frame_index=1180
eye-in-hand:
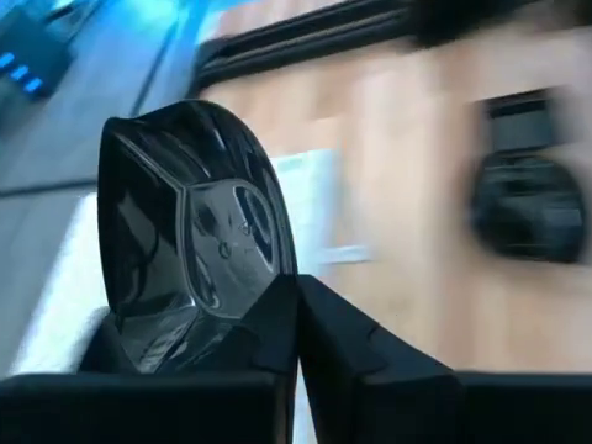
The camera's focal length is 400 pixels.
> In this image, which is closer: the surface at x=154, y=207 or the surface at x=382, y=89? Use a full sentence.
Depth-wise, of the surface at x=154, y=207 and the surface at x=382, y=89, the nearer is the surface at x=154, y=207.
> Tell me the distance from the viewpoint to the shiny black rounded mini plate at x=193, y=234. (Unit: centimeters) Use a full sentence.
The camera's distance to the shiny black rounded mini plate at x=193, y=234 comes out to 15.0 centimetres.
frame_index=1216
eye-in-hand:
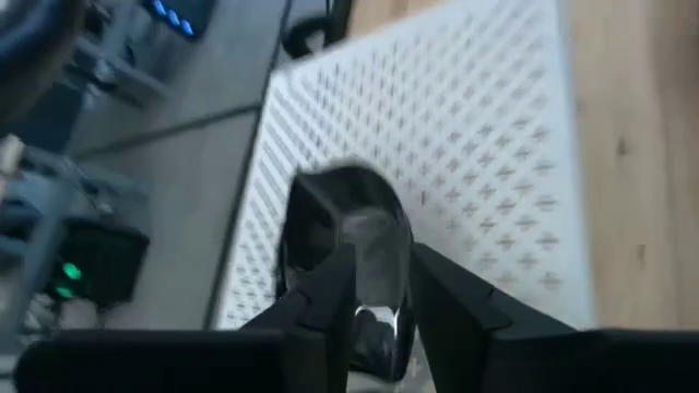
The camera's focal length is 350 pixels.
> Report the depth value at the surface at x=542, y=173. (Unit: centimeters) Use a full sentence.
In camera coordinates, the surface at x=542, y=173 has a depth of 14.9 centimetres.
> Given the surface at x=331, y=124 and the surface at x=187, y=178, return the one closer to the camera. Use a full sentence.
Between the surface at x=331, y=124 and the surface at x=187, y=178, the lens is nearest to the surface at x=331, y=124.
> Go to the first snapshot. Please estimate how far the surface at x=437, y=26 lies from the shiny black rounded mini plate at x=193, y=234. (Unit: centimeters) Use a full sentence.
Measured point to point, the surface at x=437, y=26 and the shiny black rounded mini plate at x=193, y=234 are 42.0 centimetres apart.
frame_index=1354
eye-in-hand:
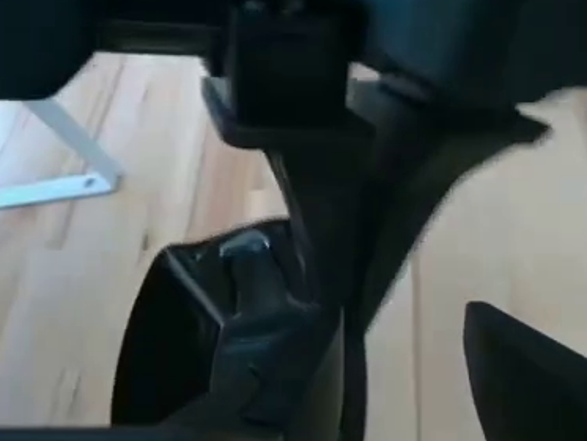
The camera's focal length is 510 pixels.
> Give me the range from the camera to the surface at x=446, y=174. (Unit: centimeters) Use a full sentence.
The estimated depth of the surface at x=446, y=174 from the camera is 11.7 centimetres.
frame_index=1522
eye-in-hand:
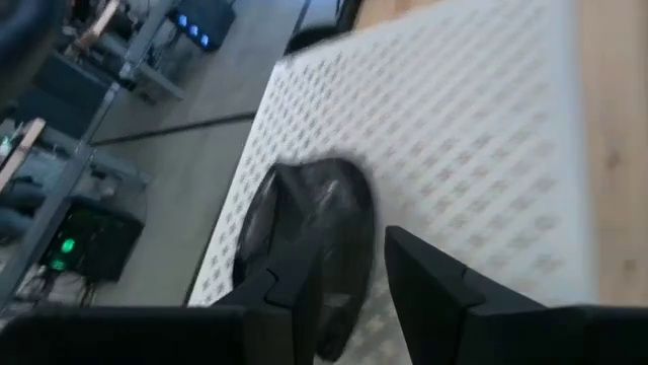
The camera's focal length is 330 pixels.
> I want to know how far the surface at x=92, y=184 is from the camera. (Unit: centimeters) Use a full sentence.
Along the camera's viewing axis, the surface at x=92, y=184 is 276.8 centimetres out.
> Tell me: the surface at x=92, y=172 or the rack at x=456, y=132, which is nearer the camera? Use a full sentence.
Of the two, the surface at x=92, y=172 and the rack at x=456, y=132, the one nearest the camera is the rack at x=456, y=132.
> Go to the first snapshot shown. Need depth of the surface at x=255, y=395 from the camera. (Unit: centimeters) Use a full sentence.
The distance between the lens and the surface at x=255, y=395 is 3.5 centimetres.
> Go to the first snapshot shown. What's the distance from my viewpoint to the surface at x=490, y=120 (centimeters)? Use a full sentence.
The camera's distance to the surface at x=490, y=120 comes out to 37.6 centimetres.
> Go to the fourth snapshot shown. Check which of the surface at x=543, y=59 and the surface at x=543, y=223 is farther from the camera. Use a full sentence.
For the surface at x=543, y=59 versus the surface at x=543, y=223, the deeper object is the surface at x=543, y=59.
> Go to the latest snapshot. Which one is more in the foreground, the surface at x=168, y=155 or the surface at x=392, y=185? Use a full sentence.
In the comparison between the surface at x=168, y=155 and the surface at x=392, y=185, the closer to the camera is the surface at x=392, y=185.
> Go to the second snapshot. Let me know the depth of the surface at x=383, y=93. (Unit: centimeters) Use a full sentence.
The estimated depth of the surface at x=383, y=93 from the camera is 22.0 centimetres.
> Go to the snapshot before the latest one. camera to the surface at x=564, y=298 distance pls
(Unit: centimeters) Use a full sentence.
The estimated depth of the surface at x=564, y=298 from the camera is 21.0 centimetres.
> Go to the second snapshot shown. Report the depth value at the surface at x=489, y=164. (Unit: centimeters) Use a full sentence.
In camera coordinates, the surface at x=489, y=164 has a depth of 16.5 centimetres.
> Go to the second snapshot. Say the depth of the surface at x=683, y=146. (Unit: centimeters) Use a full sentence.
The distance from the camera to the surface at x=683, y=146 is 23.3 centimetres.
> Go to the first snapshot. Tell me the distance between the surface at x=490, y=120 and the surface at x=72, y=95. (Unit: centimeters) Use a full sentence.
distance from the surface at x=490, y=120 to the surface at x=72, y=95 is roughly 331.7 centimetres
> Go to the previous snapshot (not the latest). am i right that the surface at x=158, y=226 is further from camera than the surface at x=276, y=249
Yep.
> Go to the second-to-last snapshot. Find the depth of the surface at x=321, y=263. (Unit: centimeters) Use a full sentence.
Looking through the camera, the surface at x=321, y=263 is about 12.8 centimetres away.
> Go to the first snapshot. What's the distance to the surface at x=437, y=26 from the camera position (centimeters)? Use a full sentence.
The range from the camera to the surface at x=437, y=26 is 45.2 centimetres.
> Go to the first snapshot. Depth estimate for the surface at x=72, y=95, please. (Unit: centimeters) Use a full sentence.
From where the picture was taken, the surface at x=72, y=95 is about 294.1 centimetres away.
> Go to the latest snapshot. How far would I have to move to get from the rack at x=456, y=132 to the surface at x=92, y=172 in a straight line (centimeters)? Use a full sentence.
The rack at x=456, y=132 and the surface at x=92, y=172 sit about 333.9 centimetres from each other.
